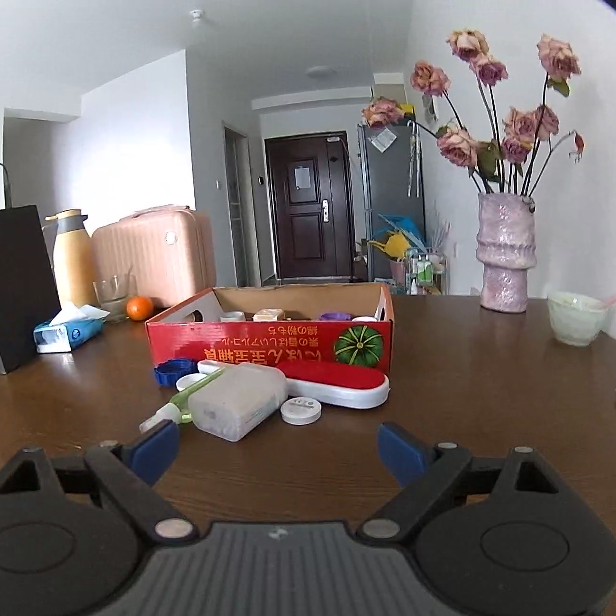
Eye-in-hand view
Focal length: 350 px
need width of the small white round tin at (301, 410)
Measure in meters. 0.040 m
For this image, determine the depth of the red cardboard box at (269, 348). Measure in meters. 0.431 m
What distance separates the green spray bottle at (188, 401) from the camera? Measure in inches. 13.0 in
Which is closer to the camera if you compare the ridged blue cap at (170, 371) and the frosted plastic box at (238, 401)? the frosted plastic box
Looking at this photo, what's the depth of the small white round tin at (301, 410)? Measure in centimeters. 34.1 cm
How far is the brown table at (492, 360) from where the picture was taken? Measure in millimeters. 416 mm
